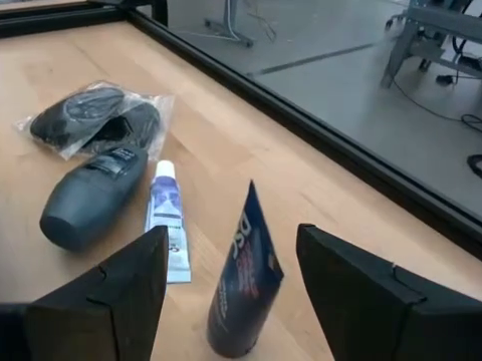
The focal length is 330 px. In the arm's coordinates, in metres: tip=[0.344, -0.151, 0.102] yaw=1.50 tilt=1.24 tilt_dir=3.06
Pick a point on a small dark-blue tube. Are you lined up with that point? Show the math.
Small dark-blue tube: pixel (241, 273)
Spot straight below the gripper: below the image
Error right in the image: about 0.007 m
Error up in the image: about 0.008 m
Image right, in the arm's axes = (cos(yaw), sin(yaw)) = (cos(1.50), sin(1.50)) = (0.071, 0.997)
Image up, in the arm's axes = (-sin(yaw), cos(yaw)) = (-0.997, 0.071)
Move = error right * image right + error up * image up = 0.007 * (0.071, 0.997) + 0.008 * (-0.997, 0.071) = (-0.007, 0.008) m
Goal = tip + move = (0.344, -0.151) + (-0.007, 0.008) = (0.337, -0.143) m
Distance to move = sqrt((-0.007)^2 + 0.008^2) = 0.011 m
Lined up (within 0.02 m)? 0.011 < 0.02, so yes
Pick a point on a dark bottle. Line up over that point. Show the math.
Dark bottle: pixel (86, 199)
Spot straight below the gripper: below the image
Error right in the image: about -0.082 m
Error up in the image: about 0.082 m
Image right, in the arm's axes = (cos(yaw), sin(yaw)) = (cos(1.50), sin(1.50)) = (0.071, 0.997)
Image up, in the arm's axes = (-sin(yaw), cos(yaw)) = (-0.997, 0.071)
Move = error right * image right + error up * image up = -0.082 * (0.071, 0.997) + 0.082 * (-0.997, 0.071) = (-0.088, -0.076) m
Goal = tip + move = (0.344, -0.151) + (-0.088, -0.076) = (0.256, -0.227) m
Distance to move = sqrt((-0.088)^2 + (-0.076)^2) = 0.116 m
Already lined up (within 0.02 m)? 0.116 >= 0.02, so no
